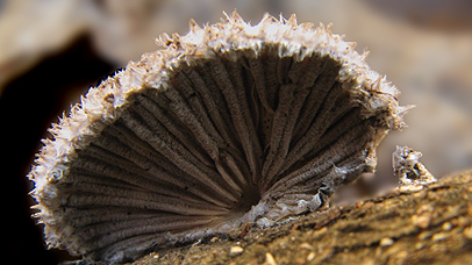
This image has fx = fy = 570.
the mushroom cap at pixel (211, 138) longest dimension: 0.021 m
